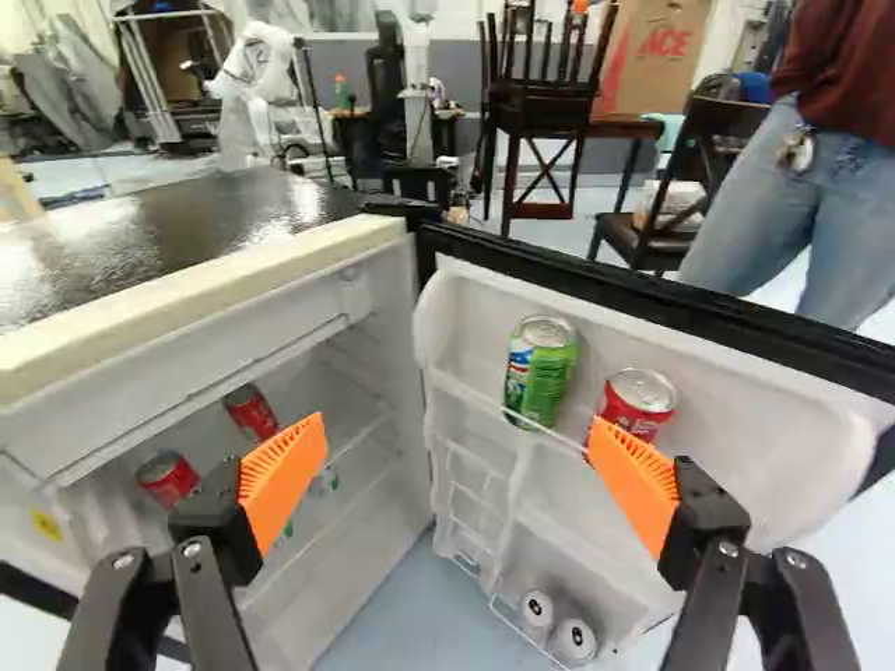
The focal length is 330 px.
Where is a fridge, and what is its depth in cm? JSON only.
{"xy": [365, 320], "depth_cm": 55.8}
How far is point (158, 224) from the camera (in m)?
0.37
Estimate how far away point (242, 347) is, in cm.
38.5
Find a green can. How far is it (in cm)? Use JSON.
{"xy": [541, 341], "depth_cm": 29.8}
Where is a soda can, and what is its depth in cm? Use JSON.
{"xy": [641, 397], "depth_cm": 28.6}
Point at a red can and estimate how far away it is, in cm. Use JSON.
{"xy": [246, 404], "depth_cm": 55.8}
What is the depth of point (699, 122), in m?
0.96
